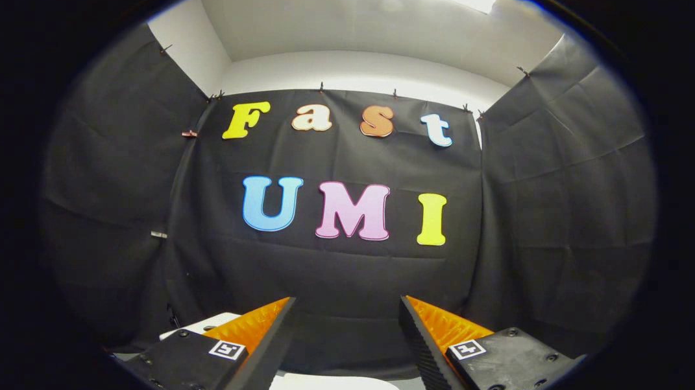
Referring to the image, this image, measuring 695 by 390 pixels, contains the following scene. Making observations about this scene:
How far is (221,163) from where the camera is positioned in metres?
1.099

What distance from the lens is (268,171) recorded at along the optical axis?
3.543ft

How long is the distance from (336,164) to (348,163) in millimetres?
61

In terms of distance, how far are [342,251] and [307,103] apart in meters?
1.067

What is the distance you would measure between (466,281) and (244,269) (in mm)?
1136

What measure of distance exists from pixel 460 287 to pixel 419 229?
431 mm

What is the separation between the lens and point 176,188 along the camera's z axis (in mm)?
1005

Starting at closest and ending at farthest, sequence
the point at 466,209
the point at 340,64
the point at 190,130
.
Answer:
the point at 466,209 < the point at 190,130 < the point at 340,64

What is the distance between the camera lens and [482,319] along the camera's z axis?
28.55 inches

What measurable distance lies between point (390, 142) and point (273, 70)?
1406 millimetres

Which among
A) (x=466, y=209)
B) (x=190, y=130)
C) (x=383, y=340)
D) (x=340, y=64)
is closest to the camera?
(x=383, y=340)

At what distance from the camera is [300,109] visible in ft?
4.076

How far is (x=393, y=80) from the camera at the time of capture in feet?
4.912

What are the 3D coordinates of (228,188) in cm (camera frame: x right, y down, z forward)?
(-65.2, -5.5, 104.2)

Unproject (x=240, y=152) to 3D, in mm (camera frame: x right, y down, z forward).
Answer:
(-631, -299, 1126)

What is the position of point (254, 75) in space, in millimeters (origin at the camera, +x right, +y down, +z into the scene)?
(-863, -1295, 1530)

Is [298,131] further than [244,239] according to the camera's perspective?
Yes

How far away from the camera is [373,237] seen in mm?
963

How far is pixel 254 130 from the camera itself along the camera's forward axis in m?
1.186

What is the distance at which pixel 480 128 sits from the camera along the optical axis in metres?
1.196

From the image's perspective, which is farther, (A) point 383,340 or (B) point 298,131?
(B) point 298,131

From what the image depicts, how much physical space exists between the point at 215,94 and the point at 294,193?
57.45 inches

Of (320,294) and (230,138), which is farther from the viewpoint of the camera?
(230,138)
